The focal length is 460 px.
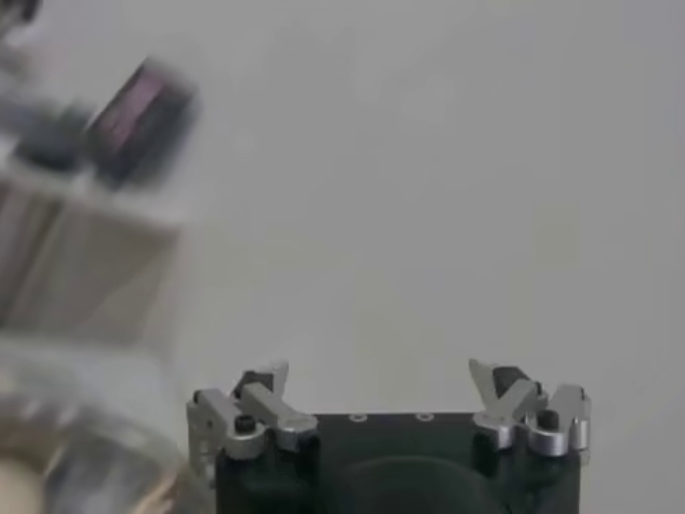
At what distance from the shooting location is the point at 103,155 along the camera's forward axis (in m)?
0.985

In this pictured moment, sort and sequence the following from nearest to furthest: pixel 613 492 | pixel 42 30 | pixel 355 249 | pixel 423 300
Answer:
1. pixel 613 492
2. pixel 423 300
3. pixel 355 249
4. pixel 42 30

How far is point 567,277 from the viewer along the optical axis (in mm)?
461

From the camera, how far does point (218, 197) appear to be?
2.984ft

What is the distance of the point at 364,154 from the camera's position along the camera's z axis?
68.8 centimetres

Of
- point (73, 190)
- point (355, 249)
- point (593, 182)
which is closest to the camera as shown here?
point (593, 182)

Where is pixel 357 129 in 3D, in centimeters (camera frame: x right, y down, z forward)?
(2.4, -19.6, 70.9)

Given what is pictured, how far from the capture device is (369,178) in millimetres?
672

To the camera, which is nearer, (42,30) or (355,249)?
(355,249)

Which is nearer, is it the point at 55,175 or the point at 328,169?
the point at 328,169

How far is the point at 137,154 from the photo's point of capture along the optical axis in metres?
1.018

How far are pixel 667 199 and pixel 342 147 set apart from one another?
1.466 ft

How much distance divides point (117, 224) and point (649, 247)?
1.033m

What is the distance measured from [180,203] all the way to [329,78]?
0.427 meters

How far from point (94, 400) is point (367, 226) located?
484 mm

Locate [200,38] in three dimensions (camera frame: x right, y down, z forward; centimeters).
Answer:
(-33.5, -51.4, 109.9)

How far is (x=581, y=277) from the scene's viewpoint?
452mm

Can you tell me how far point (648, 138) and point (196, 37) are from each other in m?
1.015

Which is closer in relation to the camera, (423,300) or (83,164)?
(423,300)

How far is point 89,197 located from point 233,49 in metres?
0.438

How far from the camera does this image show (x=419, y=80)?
652mm

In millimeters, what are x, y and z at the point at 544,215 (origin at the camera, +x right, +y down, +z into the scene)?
(220, -45, 491)

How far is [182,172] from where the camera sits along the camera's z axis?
101.8cm
